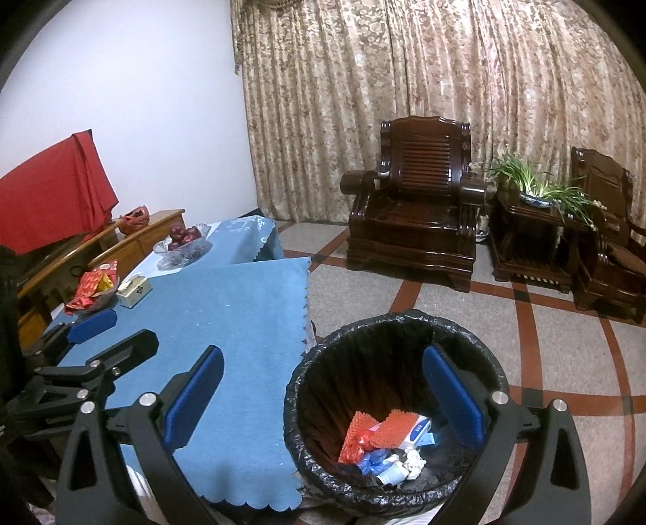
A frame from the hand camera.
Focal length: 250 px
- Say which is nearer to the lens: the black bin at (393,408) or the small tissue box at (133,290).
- the black bin
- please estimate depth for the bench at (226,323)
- 53.6cm
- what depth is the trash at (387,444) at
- 38.5cm
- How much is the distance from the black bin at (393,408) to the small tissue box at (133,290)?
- 83.7cm
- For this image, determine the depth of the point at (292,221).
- 267.9cm
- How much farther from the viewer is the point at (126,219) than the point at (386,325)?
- 80.6cm
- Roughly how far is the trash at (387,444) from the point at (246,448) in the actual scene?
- 26.6cm
